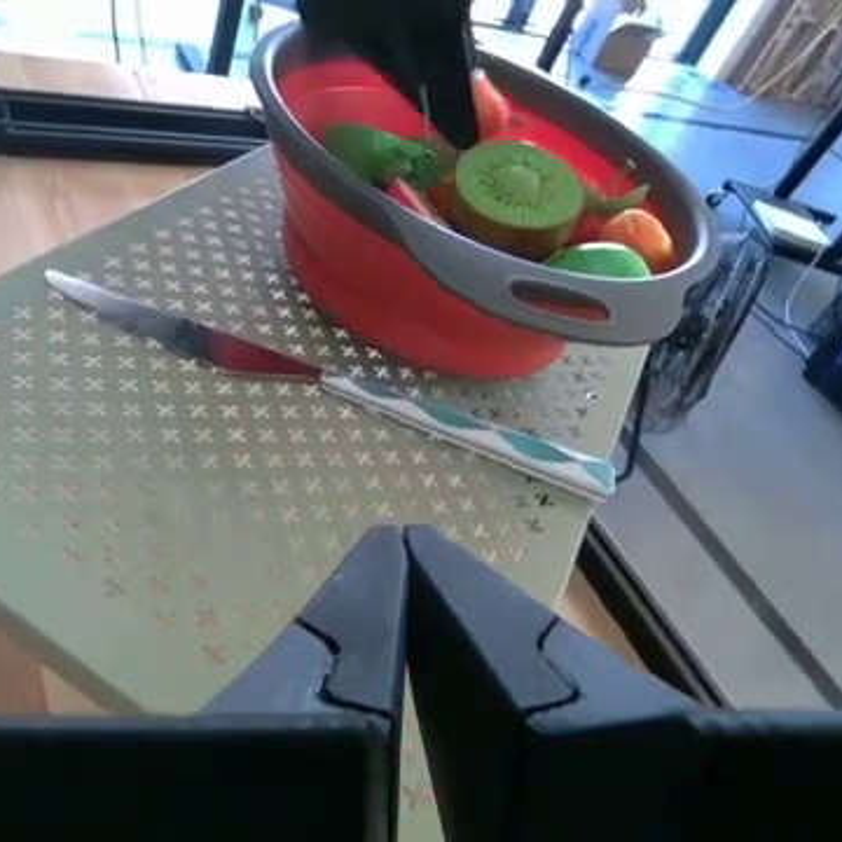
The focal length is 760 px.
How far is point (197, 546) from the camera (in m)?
0.225
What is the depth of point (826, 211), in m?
3.445
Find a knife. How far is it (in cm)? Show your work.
Position in the image: (546, 459)
Endpoints: (64, 295), (613, 484)
Apparent size = √((613 - 64)² + (484 - 295)²) = 581 px
Actual size ≈ 21.9 cm
Distance from the camera = focal length × actual size / apparent size = 760 × 21.9 / 581 = 28.6 cm
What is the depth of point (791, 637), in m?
1.753
